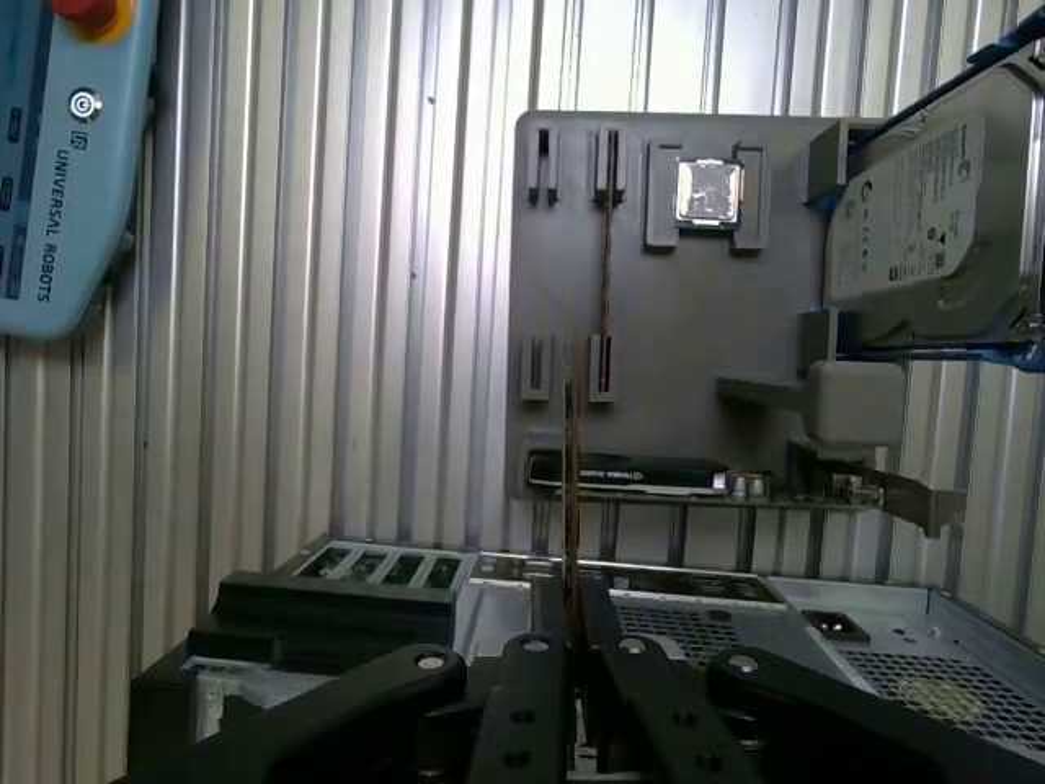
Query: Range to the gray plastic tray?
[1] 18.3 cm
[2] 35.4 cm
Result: 2
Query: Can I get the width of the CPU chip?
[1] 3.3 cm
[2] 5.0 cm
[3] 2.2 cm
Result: 1
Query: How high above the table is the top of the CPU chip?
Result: 1.6 cm
